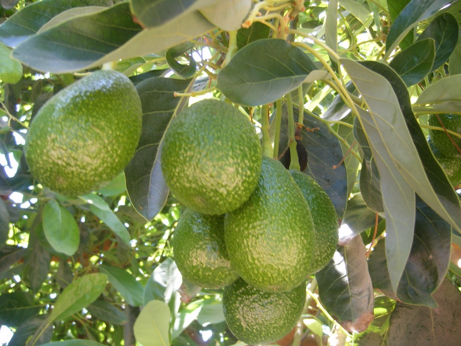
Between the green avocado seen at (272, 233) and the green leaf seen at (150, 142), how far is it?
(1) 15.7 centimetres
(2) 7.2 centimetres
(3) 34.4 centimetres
1
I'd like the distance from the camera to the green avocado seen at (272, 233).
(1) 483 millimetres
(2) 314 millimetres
1
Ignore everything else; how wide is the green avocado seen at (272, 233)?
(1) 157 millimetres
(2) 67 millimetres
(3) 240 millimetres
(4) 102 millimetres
2
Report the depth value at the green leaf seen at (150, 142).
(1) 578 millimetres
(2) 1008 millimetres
1
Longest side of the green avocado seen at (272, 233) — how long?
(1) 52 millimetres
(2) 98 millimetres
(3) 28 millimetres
2
